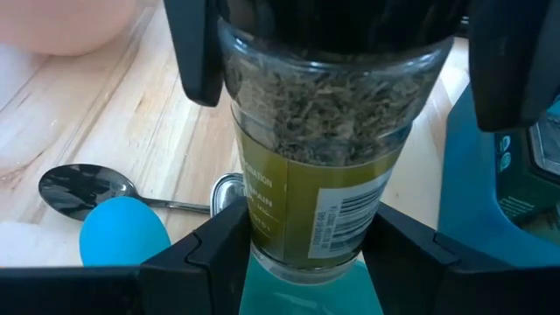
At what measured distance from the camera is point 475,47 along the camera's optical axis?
0.061 m

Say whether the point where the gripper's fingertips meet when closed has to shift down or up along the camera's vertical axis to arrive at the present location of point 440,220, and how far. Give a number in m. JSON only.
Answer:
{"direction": "down", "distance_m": 0.028}

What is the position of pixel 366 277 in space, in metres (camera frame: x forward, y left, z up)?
(0.145, -0.043, -0.060)

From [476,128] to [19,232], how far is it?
0.322 m

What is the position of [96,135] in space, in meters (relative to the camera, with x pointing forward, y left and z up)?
(0.221, 0.146, 0.020)

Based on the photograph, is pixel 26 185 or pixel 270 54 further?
pixel 26 185

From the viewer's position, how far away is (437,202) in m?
0.232

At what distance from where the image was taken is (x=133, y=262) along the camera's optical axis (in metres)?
0.125

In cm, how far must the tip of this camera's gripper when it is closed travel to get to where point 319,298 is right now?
8.8

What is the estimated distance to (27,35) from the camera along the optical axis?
217mm

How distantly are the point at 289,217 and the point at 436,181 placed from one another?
0.215 meters

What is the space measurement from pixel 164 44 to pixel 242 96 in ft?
0.942

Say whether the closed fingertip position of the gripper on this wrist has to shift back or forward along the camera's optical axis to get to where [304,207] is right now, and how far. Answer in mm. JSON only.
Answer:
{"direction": "back", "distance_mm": 41}

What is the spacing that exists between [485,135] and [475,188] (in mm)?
42

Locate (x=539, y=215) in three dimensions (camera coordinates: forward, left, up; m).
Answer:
(0.175, -0.161, -0.035)

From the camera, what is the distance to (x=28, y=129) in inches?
8.48

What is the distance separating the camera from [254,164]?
68 mm

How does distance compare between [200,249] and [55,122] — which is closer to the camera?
[200,249]

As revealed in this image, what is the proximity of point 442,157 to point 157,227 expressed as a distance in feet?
0.807

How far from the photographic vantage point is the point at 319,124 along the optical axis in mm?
52

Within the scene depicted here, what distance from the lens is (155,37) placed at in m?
0.300

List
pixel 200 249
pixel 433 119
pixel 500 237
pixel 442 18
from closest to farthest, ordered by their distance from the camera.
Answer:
1. pixel 442 18
2. pixel 200 249
3. pixel 500 237
4. pixel 433 119

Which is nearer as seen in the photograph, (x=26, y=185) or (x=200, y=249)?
(x=200, y=249)

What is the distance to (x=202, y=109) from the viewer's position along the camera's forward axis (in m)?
0.252

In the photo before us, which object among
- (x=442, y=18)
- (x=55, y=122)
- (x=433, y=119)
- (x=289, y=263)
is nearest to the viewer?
(x=442, y=18)

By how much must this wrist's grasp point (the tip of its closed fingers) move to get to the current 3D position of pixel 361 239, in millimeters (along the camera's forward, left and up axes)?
(-23, -14, -5)

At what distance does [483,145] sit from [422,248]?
0.168 m
